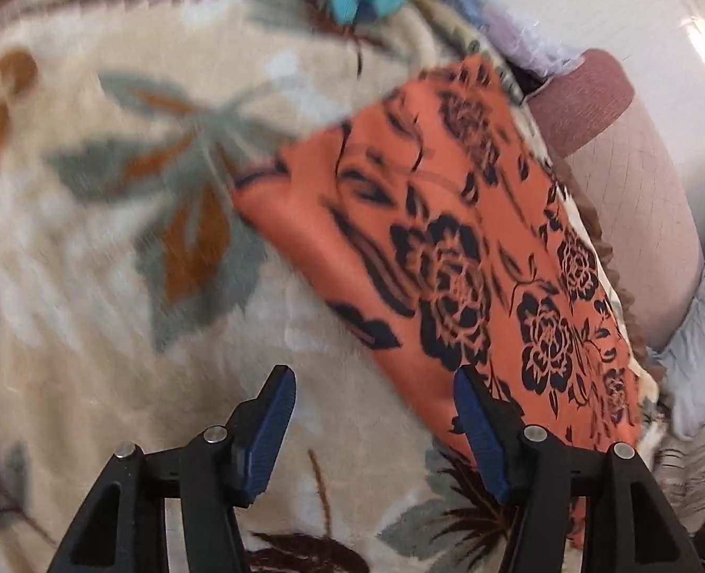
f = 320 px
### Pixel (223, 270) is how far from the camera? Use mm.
Around 124 millimetres.

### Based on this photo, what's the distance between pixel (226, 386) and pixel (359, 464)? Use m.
Around 0.068 metres.

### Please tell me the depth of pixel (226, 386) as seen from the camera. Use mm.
Around 111 millimetres.

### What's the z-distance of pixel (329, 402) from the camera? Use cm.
Around 13.3 centimetres.

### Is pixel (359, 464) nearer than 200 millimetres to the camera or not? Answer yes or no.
Yes.

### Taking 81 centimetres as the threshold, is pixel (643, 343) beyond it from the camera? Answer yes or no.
No.

